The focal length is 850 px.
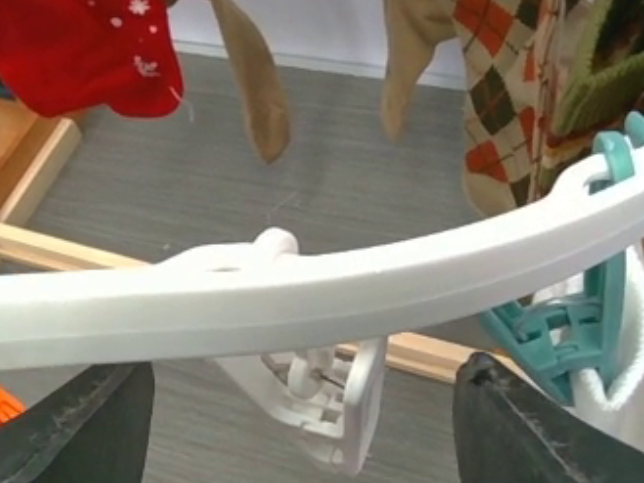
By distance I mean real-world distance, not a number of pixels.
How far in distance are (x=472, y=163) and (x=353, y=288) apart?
493 millimetres

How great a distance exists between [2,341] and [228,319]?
2.9 centimetres

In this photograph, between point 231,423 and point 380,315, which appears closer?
point 380,315

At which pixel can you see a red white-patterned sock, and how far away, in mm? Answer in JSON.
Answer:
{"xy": [51, 0], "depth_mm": 463}

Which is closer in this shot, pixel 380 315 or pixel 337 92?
pixel 380 315

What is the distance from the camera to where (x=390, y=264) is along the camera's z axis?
0.377 feet

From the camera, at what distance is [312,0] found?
74.4cm

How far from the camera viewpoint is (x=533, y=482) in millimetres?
96

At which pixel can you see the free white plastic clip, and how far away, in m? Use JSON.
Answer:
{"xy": [325, 397], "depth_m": 0.146}

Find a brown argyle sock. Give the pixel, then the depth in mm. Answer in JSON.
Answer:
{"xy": [502, 22], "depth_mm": 461}

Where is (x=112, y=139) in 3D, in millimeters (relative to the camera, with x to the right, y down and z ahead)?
(-191, -92, 775)

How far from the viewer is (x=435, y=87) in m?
0.740

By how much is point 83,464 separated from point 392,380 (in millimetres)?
497

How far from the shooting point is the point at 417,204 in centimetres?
67.3

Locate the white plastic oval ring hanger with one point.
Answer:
(139, 311)

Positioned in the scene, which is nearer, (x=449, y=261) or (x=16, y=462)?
(x=16, y=462)

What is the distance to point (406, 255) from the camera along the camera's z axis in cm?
11.6

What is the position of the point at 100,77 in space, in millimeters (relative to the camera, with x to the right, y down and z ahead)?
(-136, -100, 520)

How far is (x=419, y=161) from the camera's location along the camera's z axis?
69.8 centimetres

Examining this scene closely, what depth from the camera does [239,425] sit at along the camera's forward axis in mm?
594

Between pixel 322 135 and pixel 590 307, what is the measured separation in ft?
1.885
